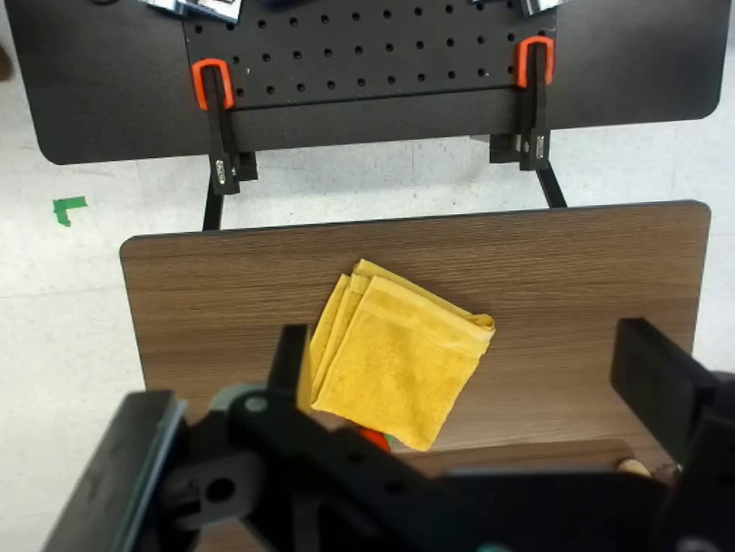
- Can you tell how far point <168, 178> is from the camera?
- The distance from the camera to point <168, 178> is 129.4 cm.
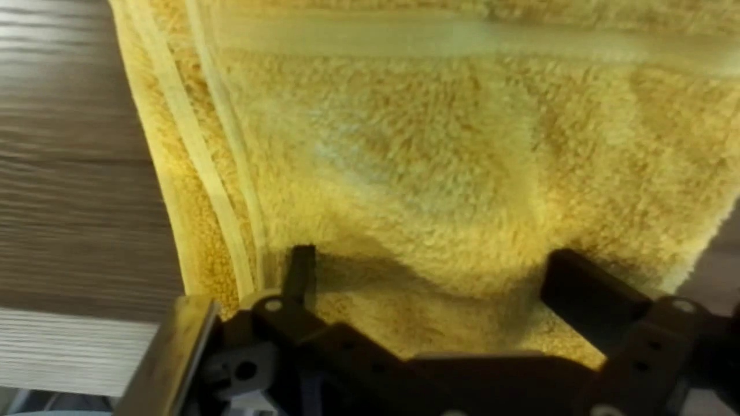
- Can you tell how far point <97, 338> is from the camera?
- The distance from the camera to point <97, 338> is 21.2 cm.
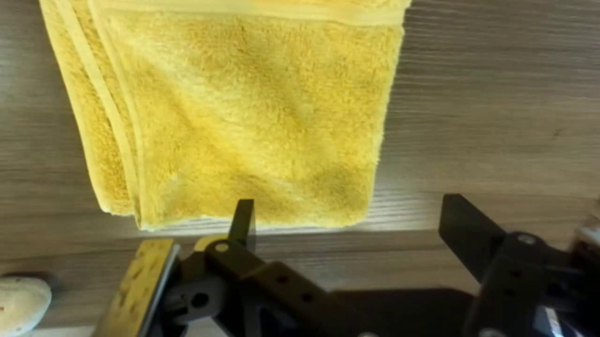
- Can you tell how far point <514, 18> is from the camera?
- The distance from the camera to point <514, 18> is 18.9 cm.
